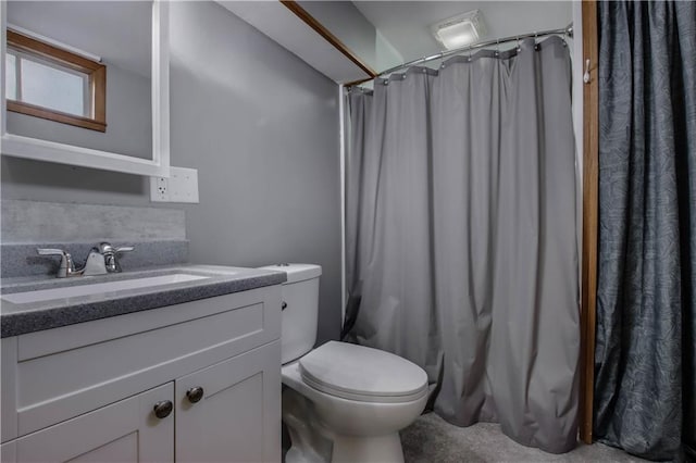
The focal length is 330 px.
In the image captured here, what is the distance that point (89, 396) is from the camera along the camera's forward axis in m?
0.60

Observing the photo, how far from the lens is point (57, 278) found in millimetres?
897

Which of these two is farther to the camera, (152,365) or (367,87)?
(367,87)

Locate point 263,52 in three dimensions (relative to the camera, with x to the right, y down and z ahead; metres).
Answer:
(-0.41, -0.87, 1.61)

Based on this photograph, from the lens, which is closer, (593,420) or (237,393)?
(237,393)

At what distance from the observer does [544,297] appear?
1.52m

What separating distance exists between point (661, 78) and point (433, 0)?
1226 mm

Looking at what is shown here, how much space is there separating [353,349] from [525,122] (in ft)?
4.39

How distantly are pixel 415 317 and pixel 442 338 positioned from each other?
168 mm

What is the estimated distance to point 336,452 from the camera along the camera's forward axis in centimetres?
129

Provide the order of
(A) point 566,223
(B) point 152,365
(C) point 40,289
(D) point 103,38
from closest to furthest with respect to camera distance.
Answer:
(B) point 152,365 → (C) point 40,289 → (D) point 103,38 → (A) point 566,223

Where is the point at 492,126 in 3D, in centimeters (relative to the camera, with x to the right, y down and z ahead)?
(72, -53, 166)

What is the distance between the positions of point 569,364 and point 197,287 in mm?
1550

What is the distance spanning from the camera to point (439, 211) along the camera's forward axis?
1.79 m

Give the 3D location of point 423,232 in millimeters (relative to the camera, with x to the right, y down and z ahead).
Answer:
(411, 3, 1799)

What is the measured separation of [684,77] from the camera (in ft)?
4.40

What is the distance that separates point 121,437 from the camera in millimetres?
643

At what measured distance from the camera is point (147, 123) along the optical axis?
1.15 metres

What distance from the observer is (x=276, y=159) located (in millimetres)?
1669

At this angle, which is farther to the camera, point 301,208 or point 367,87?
point 367,87

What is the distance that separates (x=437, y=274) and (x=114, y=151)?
1519 mm

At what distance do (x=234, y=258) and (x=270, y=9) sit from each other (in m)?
1.07

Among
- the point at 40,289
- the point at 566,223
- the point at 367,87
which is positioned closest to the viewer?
the point at 40,289
